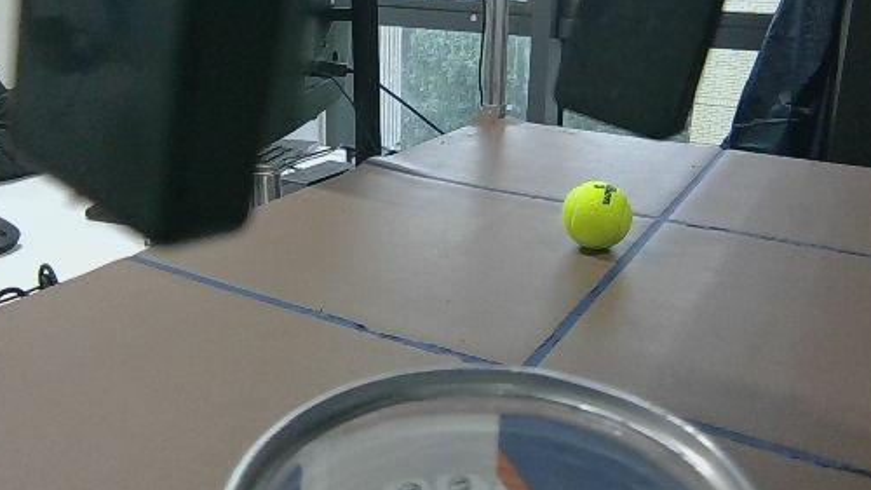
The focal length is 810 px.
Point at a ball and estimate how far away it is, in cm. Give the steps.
Pixel: (594, 208)
Edges: (563, 216), (631, 216)
Size in pixels = 631 − 563 = 68 px
True size ≈ 6.5 cm
Distance from the camera = focal length × true size / size in pixels = 810 × 6.5 / 68 = 77.4 cm
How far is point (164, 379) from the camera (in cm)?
54.5
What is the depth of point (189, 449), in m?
0.472
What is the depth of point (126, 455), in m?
0.463
